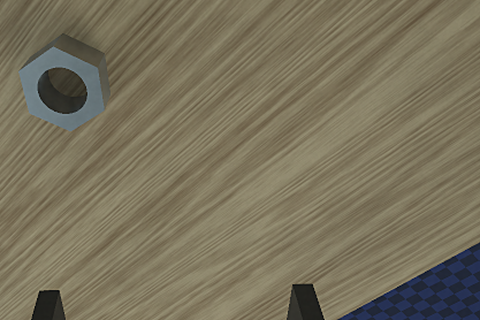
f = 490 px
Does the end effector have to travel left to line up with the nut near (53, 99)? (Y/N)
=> Y
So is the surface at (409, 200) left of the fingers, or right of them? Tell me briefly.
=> The surface at (409, 200) is positioned to the gripper's right.
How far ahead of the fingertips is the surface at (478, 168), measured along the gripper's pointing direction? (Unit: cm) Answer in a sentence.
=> Projected onto the approach axis, the distance from the fingertips to the surface at (478, 168) comes to 6.3 cm.
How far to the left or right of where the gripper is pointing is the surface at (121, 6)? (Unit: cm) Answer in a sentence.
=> Taken left-right from the claw, the surface at (121, 6) is located 1.6 cm left.
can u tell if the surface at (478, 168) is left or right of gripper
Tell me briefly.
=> The surface at (478, 168) lies to the gripper's right.
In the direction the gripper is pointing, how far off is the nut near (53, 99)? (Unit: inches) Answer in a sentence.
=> In the gripper's forward direction, the gap from the tips to the nut near (53, 99) measures 2.6 in.
